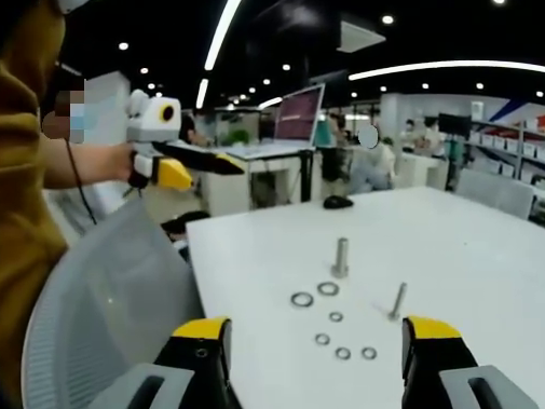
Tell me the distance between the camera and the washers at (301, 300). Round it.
About 1 ft.
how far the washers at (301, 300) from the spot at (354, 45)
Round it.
About 12 ft.
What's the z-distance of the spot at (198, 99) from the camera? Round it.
About 16 ft.
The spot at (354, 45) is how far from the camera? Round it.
About 9 ft.
